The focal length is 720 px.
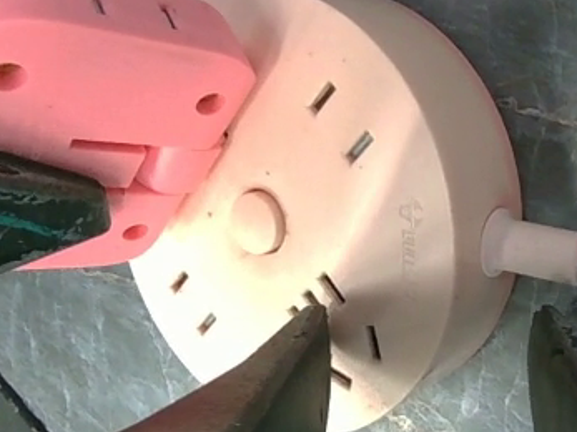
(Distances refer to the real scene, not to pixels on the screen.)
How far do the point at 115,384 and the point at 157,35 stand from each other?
174mm

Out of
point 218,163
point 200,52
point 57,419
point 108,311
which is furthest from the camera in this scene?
point 57,419

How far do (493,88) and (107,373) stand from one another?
0.184 meters

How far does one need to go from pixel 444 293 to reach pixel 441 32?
59 mm

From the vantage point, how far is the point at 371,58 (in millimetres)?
134

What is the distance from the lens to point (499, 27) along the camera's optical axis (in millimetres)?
145

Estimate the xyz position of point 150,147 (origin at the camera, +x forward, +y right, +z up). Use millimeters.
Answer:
(150, -26, 13)

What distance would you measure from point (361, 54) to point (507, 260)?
4.8 cm

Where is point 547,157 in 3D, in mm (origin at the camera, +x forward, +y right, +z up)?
(143, 54, 12)

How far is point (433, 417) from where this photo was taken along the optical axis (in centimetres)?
17.6

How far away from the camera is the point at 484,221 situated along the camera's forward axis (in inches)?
5.30

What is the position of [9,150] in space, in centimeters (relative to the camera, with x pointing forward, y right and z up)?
(13.6, -4.7, 1.1)

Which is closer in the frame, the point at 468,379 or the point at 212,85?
the point at 212,85

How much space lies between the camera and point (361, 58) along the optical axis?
0.443 feet

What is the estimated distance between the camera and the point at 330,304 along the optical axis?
0.148 metres

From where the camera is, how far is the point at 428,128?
5.07 inches

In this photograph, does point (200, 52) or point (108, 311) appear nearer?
point (200, 52)

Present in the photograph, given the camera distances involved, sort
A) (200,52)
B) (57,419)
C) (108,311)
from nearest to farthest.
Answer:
1. (200,52)
2. (108,311)
3. (57,419)

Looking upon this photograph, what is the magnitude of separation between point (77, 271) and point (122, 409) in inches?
2.04

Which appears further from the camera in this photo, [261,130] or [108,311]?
[108,311]

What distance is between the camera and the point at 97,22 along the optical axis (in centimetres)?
12.3

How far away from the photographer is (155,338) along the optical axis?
0.250m
